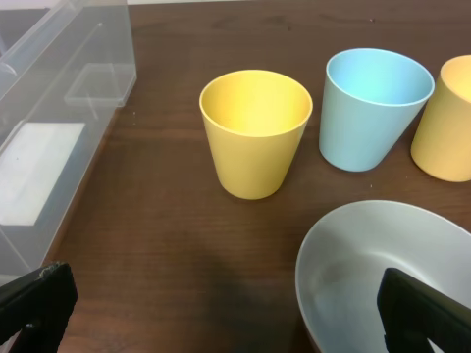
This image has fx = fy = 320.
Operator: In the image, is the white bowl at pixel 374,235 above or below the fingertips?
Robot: In the image, the white bowl at pixel 374,235 is above the fingertips.
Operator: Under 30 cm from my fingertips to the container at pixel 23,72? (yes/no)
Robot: yes
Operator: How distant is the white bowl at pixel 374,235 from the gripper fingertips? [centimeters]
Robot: Estimated at 16.1 cm.
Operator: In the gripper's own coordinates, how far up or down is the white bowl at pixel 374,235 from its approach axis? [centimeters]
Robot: Shift 5.7 cm down.
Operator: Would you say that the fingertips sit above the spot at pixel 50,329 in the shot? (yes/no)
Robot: Yes.
